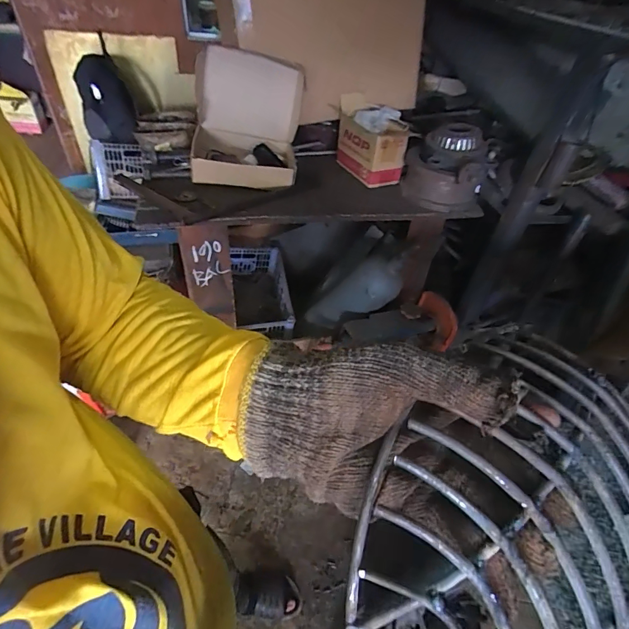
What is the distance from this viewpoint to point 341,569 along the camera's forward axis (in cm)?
112.8

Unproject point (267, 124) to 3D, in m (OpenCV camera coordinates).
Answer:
(-0.136, -0.547, 1.147)

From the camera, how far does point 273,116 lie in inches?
44.48

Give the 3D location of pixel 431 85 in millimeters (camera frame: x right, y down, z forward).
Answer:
(464, -908, 1584)

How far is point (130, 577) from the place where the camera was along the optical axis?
223mm

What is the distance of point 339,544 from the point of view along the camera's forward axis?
1175mm

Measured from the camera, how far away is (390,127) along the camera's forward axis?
3.722ft

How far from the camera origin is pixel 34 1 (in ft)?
4.492

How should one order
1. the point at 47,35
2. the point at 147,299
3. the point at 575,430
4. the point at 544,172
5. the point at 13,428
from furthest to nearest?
the point at 47,35 > the point at 544,172 > the point at 147,299 > the point at 575,430 > the point at 13,428

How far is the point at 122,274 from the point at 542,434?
0.286 m

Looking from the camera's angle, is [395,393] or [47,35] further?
[47,35]

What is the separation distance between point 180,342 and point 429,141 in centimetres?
101.9

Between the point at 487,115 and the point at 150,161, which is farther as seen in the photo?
the point at 487,115

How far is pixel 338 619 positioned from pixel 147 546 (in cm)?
104.8

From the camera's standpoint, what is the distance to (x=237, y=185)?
1.059 metres

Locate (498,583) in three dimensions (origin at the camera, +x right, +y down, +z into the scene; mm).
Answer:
(80, 117, 173)

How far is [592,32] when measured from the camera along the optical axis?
855mm

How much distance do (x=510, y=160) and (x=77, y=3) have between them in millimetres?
1561

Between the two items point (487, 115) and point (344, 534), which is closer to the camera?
point (344, 534)

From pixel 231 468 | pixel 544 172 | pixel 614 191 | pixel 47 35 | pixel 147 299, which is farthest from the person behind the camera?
pixel 47 35

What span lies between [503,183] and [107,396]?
46.09 inches

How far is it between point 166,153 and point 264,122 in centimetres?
31.3

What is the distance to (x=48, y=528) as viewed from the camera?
0.203 meters
